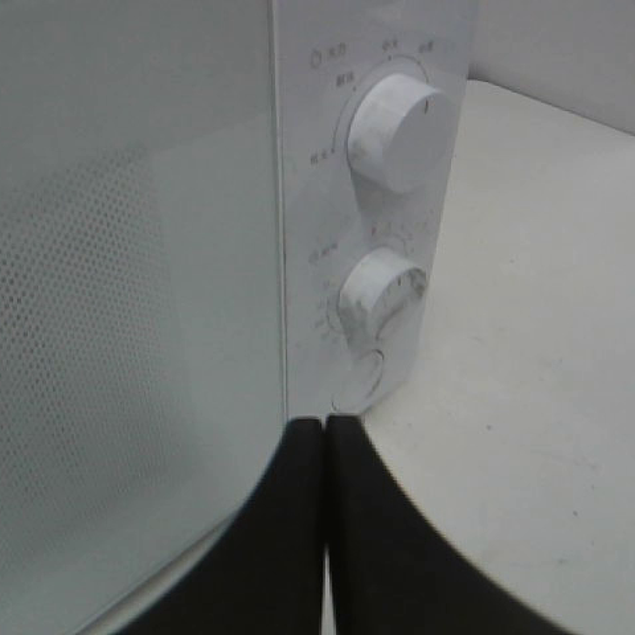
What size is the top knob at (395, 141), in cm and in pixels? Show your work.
Physical size ≈ 3.4 cm
Opposite edges: (376, 181), (425, 83)
Apparent size = √((425 - 376)² + (181 - 83)²) = 110 px
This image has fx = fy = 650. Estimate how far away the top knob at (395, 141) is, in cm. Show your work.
Depth = focal length · physical size / apparent size = 650 · 3.4 / 110 = 20.1 cm
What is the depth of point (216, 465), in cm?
25.7
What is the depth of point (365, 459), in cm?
9.9
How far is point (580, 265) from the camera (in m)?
0.467
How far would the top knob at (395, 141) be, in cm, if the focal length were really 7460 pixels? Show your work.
Depth = focal length · physical size / apparent size = 7460 · 3.4 / 110 = 230.6 cm
